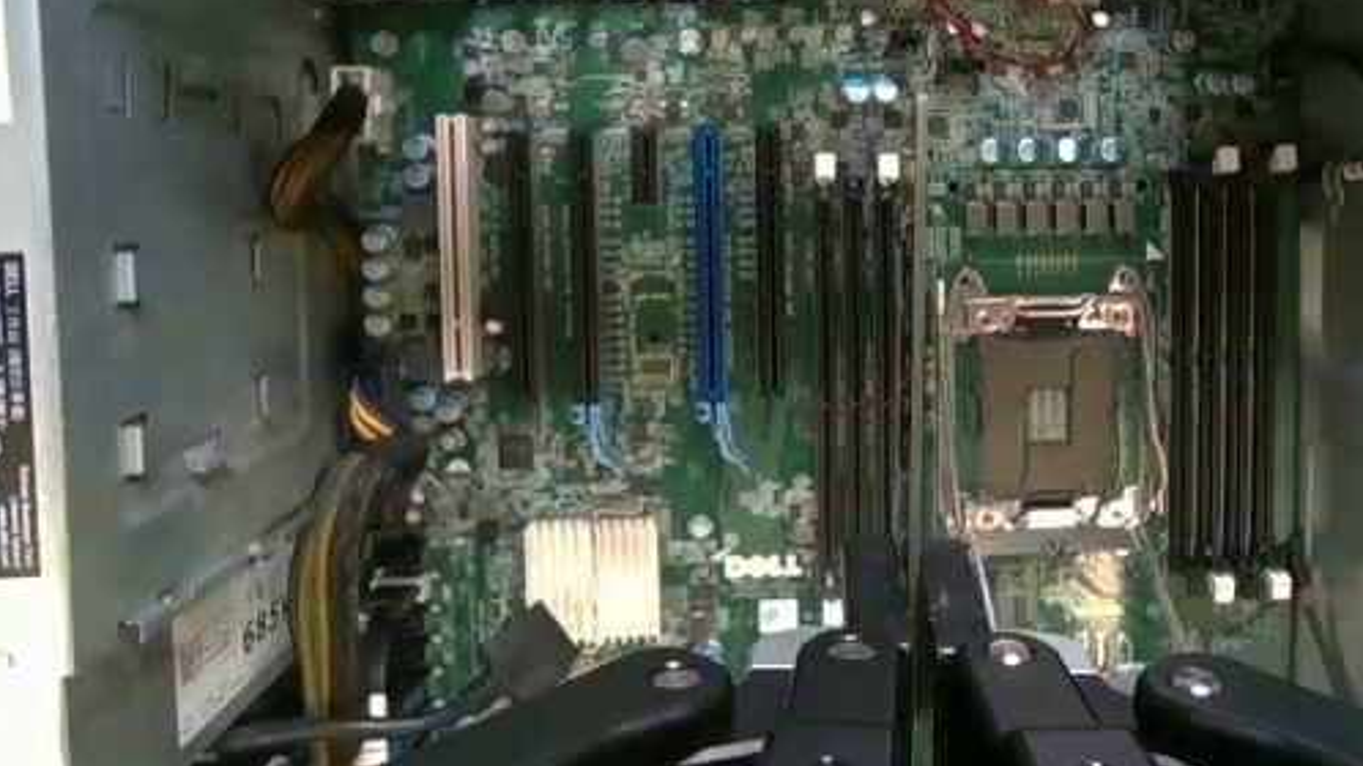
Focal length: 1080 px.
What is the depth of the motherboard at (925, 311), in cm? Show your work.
Actual size ≈ 31.5 cm
Endpoints: (362, 328), (1284, 301)
Size in the image = √((1284 − 362)² + (328 − 301)²) = 922 px
Distance from the camera = focal length × actual size / size in the image = 1080 × 31.5 / 922 = 36.9 cm
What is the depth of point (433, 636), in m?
0.365
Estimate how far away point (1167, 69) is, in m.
0.373
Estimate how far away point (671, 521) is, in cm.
36.8
